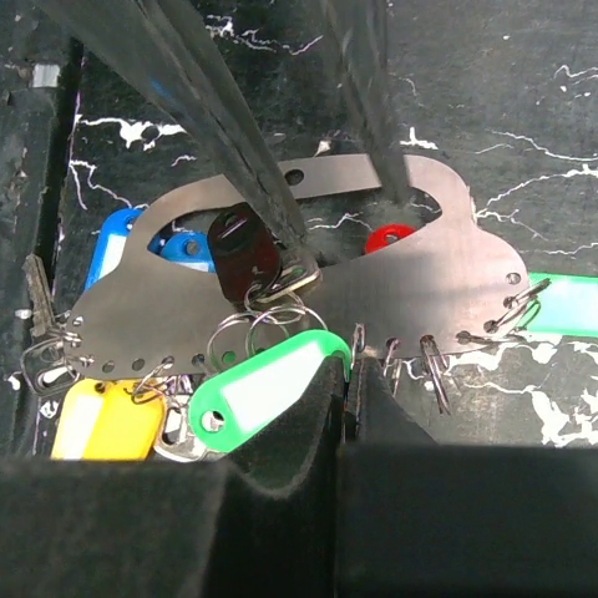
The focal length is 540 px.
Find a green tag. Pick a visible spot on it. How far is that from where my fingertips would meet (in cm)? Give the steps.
Where the fingertips would meet: at (349, 368), depth ≈ 14.9 cm
Green tag: at (243, 398), depth ≈ 14.9 cm
Forward = object depth − fingertip depth = 14.9 − 14.9 = 0.0 cm
Right of the fingertips ≈ -2.9 cm
Down from the fingertips ≈ 0.8 cm
Total distance = √(forward² + right² + down²) = √(0.0² + (-2.9)² + 0.8²) = 3.0 cm
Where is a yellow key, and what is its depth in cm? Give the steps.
Location: (107, 422)
Edge pixels: (59, 418), (162, 421)
Size in pixels = √((162 − 59)² + (421 − 418)²) = 103 px
Real size ≈ 3.6 cm
Depth = focal length × real size / size in pixels = 540 × 3.6 / 103 = 18.9 cm
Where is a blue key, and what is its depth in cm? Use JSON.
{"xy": [185, 249], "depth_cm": 19.9}
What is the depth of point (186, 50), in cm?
9.5
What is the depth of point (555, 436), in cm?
19.7
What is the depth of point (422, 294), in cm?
18.5
